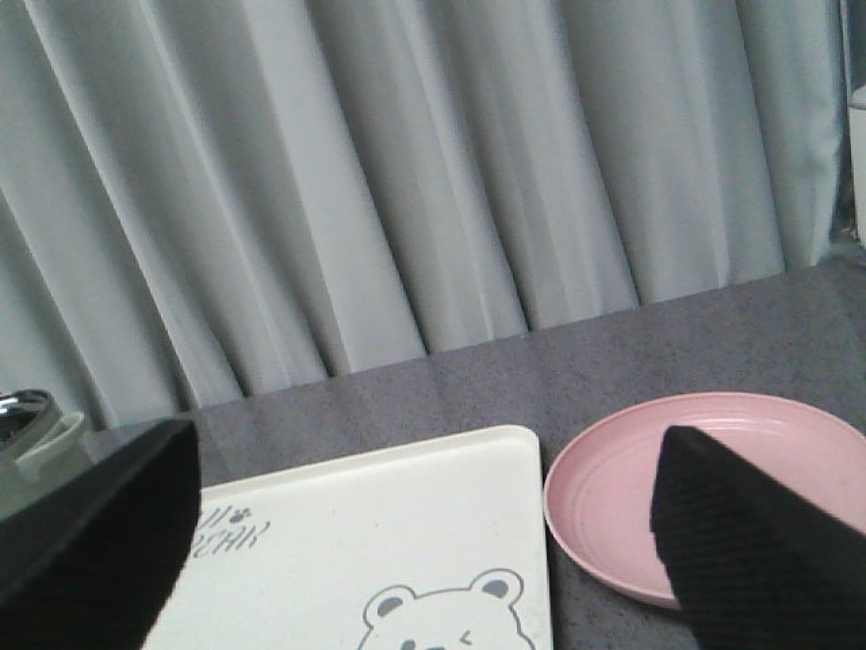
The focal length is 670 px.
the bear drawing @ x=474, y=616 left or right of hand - Right.
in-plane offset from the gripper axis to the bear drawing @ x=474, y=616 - Right: 28 millimeters, then down: 249 millimeters.
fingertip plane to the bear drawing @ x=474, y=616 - 208 millimeters.
